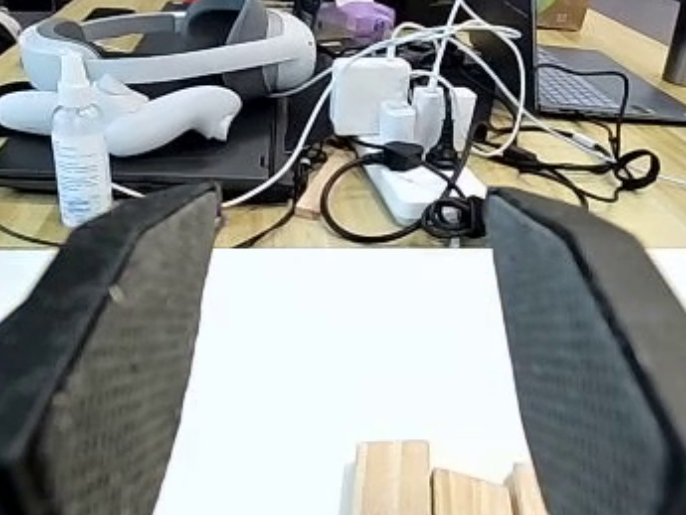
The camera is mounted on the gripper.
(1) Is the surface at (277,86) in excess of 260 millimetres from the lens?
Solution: yep
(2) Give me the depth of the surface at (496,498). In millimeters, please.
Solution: ~281 millimetres
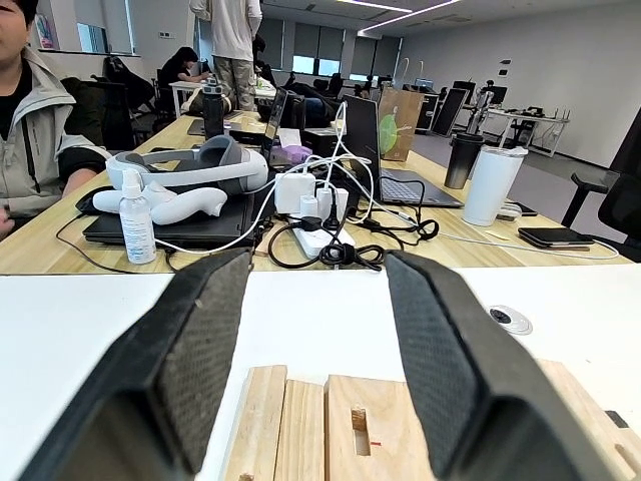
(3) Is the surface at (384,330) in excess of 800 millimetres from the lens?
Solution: nope
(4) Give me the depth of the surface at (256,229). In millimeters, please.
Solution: ~542 millimetres
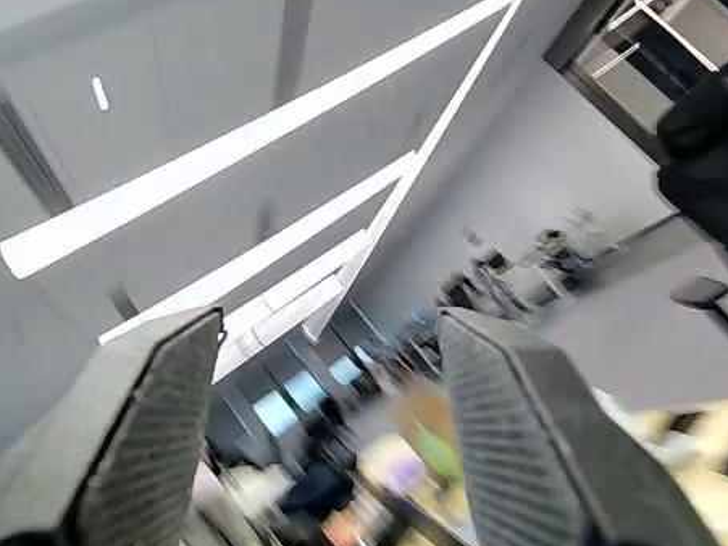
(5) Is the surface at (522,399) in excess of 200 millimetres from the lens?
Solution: nope
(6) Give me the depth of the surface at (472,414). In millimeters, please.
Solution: ~86 millimetres
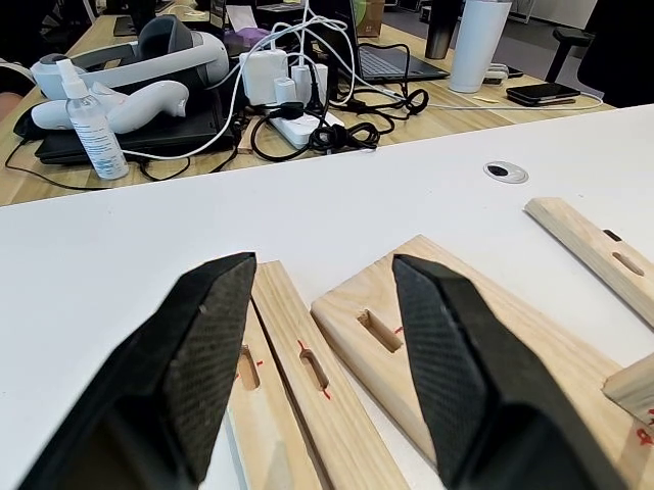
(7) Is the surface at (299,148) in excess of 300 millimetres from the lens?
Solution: yep
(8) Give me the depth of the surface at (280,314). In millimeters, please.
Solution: ~233 millimetres
